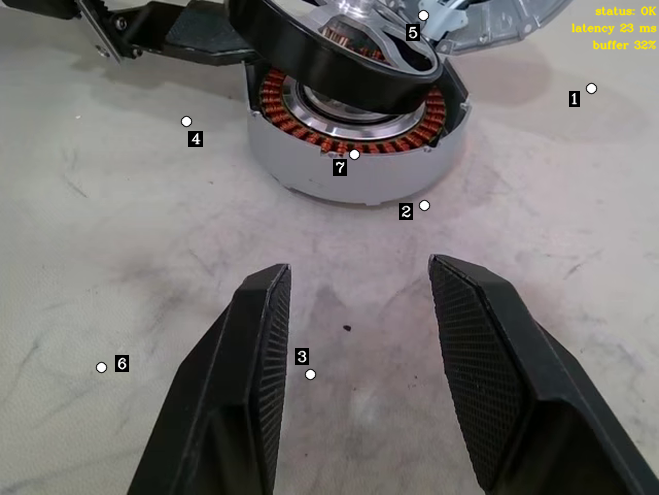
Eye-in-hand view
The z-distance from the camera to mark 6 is 12.7 cm.
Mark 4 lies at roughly 19.2 cm from the camera.
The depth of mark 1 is 22.9 cm.
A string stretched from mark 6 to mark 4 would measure 11.7 cm.
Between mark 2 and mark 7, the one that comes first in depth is mark 7.
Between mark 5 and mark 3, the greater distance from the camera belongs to mark 5.
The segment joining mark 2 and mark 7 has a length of 4.6 cm.
